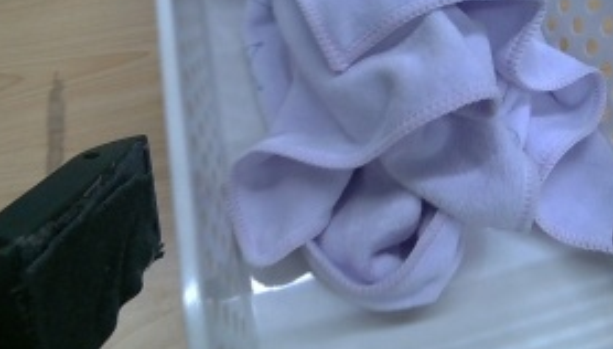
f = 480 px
I'd like the distance from the camera to the point at (532, 272). Use cm. Answer: around 22.1 centimeters
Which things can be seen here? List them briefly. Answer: Purple cloth, white basket, wooden surface, black gripper part
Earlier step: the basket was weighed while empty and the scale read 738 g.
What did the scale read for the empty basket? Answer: 738 g
Please tell me whether the point at (455, 73) or the point at (552, 343) is farther from the camera. Answer: the point at (552, 343)
Range to the point seen at (400, 89)? Use cm. Answer: around 17.6 centimeters
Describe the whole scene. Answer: A white plastic basket with holes in its sides sits on a light wood-grain surface. Soft lilac fabric with stitched edges is bunched up inside it. A dark, rough-edged gripper part reaches in from the left side, outside the basket.
What depth would a depth sensor at the camera report for the basket seen at (184, 155)? Use cm. Answer: around 16.3 centimeters
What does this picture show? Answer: A crumpled light purple cloth lies in a white basket on a wooden surface, with a black gripper part at the left.
